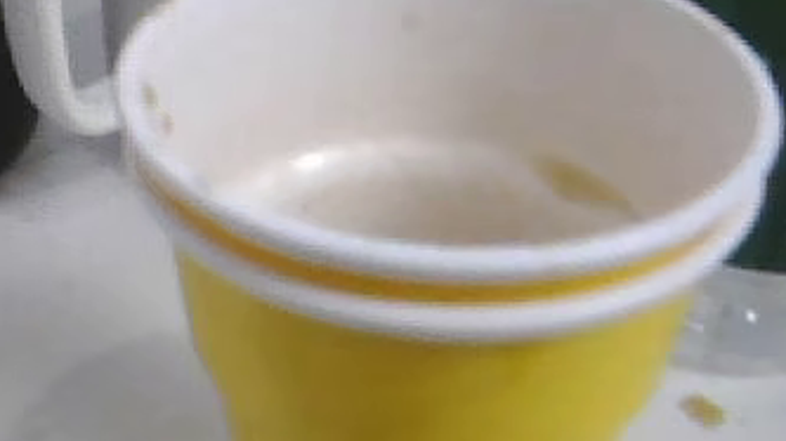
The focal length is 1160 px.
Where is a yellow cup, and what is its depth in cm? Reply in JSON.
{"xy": [449, 333], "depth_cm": 10.8}
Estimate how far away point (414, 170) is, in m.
0.16
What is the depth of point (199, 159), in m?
0.15
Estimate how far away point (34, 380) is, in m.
0.22
